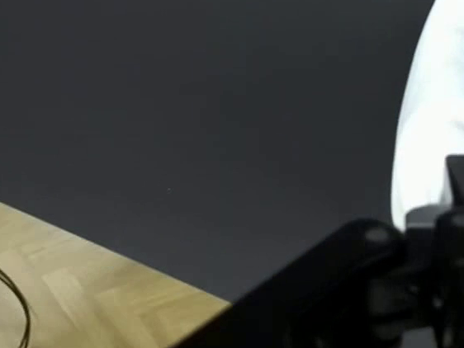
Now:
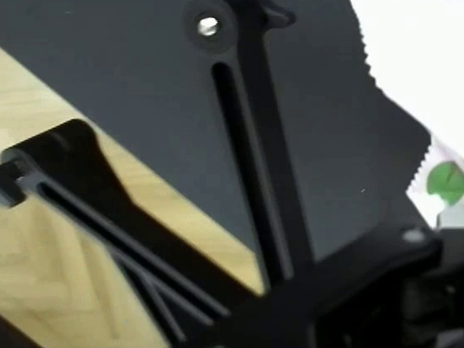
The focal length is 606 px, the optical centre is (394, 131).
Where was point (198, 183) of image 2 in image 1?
hidden
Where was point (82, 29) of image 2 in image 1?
[189, 203]
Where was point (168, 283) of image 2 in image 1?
out of view
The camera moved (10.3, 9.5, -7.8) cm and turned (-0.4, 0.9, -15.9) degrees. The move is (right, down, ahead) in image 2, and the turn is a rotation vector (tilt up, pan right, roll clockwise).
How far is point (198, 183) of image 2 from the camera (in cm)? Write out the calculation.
Same point in image 1: hidden, so can't triangulate
Depth: about 55.4 cm
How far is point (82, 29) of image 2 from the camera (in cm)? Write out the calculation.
Same point in image 1: (189, 203)
Lens distortion: small
Corrected for the turn = (189, 203) rotated by (0.4, -0.9, 15.9) degrees = (167, 139)
Shift in y = 139 - 29 = 110 px
Pixels from centre = 139 - 131 = 8 px
Depth = (focal length * move down - pixels from centre * move ahead) / shift = (606 * 9.5 - 8 * (-7.8)) / 110 = (5757 - (-62.4)) / 110 = 5819.4 / 110 = 52.9 cm
